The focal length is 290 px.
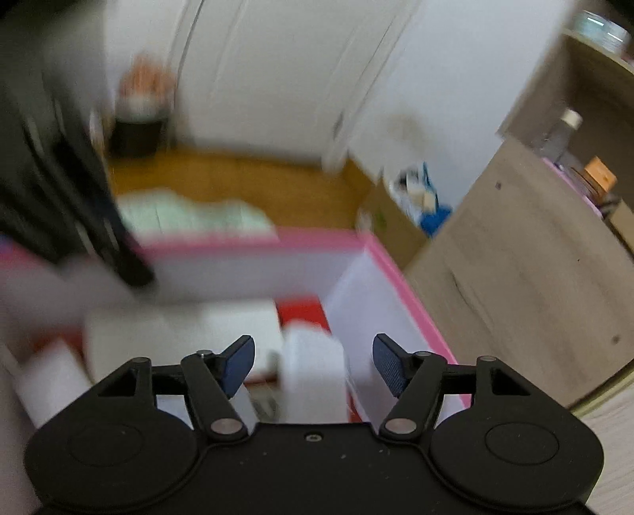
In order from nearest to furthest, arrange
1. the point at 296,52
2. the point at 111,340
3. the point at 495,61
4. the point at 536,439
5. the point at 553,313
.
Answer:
1. the point at 536,439
2. the point at 111,340
3. the point at 553,313
4. the point at 495,61
5. the point at 296,52

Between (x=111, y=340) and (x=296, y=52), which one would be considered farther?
(x=296, y=52)

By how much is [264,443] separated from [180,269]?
14.7cm

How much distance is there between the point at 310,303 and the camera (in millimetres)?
266

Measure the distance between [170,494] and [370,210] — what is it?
0.98m

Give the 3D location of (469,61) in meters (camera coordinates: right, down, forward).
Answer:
(0.598, -0.816, 0.778)

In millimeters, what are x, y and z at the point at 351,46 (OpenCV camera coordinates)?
(167, -978, 969)

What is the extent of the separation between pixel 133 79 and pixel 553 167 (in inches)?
48.38

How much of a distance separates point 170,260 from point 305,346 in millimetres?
114

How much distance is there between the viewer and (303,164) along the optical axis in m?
1.36

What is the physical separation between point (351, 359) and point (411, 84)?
126.5 centimetres

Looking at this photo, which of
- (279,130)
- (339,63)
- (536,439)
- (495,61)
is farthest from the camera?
(279,130)

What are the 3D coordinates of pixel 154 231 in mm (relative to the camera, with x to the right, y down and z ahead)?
(-413, -116, 690)

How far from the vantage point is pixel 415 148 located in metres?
1.08

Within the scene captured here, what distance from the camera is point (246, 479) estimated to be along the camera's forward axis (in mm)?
42

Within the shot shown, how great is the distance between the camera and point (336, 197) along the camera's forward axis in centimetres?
125.9

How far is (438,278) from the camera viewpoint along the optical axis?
60.8 centimetres

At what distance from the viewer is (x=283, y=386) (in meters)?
0.20

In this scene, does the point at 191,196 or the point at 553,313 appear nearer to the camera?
the point at 553,313

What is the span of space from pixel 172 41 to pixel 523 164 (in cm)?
111.7

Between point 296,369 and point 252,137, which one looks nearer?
point 296,369

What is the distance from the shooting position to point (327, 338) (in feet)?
0.76

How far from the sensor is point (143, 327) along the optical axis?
176 millimetres
